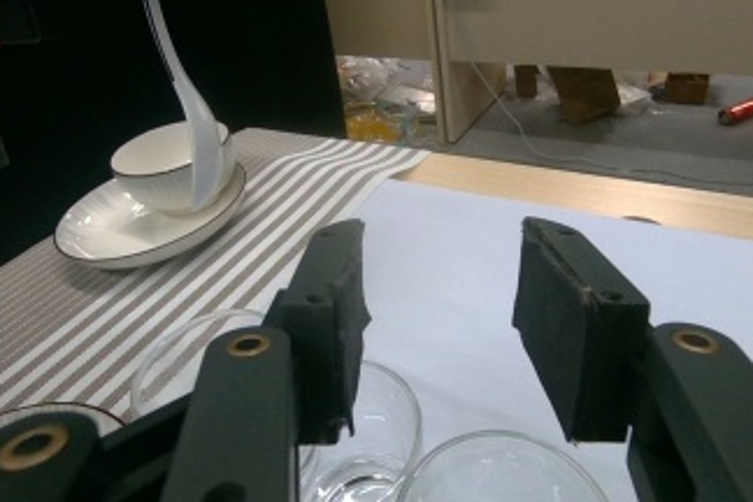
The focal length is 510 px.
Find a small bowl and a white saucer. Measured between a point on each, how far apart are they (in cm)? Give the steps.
Small bowl: at (152, 159), depth ~ 51.5 cm
White saucer: at (115, 235), depth ~ 49.8 cm
Difference in the image plane ~ 8.3 cm
Depth difference = 51.5 - 49.8 = 1.7 cm
Total distance = sqrt(difference in the image plane**2 + depth difference**2) = sqrt(8.3**2 + 1.7**2) = 8.5 cm
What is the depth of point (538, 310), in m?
0.09
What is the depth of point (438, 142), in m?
2.02
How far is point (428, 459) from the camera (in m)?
0.19
